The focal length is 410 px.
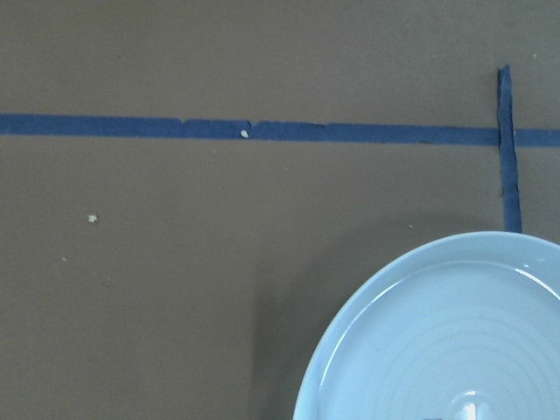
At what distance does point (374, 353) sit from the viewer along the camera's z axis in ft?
0.62

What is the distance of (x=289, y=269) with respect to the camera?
7.58 inches

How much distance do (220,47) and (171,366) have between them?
0.494 feet

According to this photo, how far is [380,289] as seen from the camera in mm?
187

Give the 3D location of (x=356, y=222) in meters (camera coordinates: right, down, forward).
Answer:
(0.037, 0.005, 0.199)

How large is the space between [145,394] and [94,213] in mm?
83

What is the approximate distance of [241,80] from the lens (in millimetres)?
198

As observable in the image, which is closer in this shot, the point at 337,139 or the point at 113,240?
the point at 113,240

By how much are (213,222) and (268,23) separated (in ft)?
0.34

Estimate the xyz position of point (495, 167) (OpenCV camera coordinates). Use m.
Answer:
(0.113, -0.024, 0.213)

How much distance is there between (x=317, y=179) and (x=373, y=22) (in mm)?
89

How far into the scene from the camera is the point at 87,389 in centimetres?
17.5

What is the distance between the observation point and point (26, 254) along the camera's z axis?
0.578 feet

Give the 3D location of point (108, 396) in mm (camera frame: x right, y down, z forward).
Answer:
(-74, 80, 176)

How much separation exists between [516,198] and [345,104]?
0.10m

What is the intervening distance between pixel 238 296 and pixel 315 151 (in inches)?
3.09

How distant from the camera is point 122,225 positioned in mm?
183

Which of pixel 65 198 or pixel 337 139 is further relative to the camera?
pixel 337 139

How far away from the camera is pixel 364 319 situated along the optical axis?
0.618ft

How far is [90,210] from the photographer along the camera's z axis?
7.15 inches
